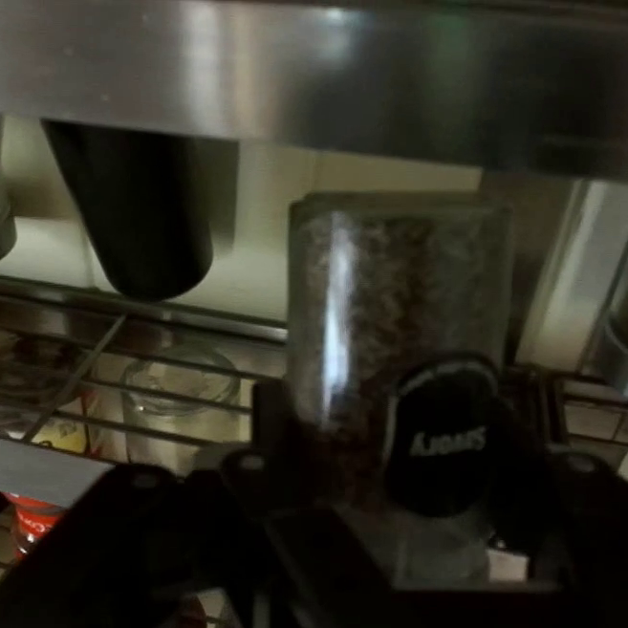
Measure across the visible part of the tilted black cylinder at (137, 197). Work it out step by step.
Actual size ≈ 3.5 cm
Edges: (82, 220), (194, 174)
Size in the image = √((194 - 82)² + (220 - 174)²) = 121 px
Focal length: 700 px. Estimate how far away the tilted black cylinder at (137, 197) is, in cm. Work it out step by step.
Depth = focal length × actual size / size in the image = 700 × 3.5 / 121 = 20.2 cm
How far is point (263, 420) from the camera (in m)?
0.142
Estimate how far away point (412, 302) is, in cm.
12.5
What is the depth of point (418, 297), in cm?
12.5
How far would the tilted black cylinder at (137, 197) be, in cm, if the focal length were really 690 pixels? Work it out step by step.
Depth = focal length × actual size / size in the image = 690 × 3.5 / 121 = 20.0 cm
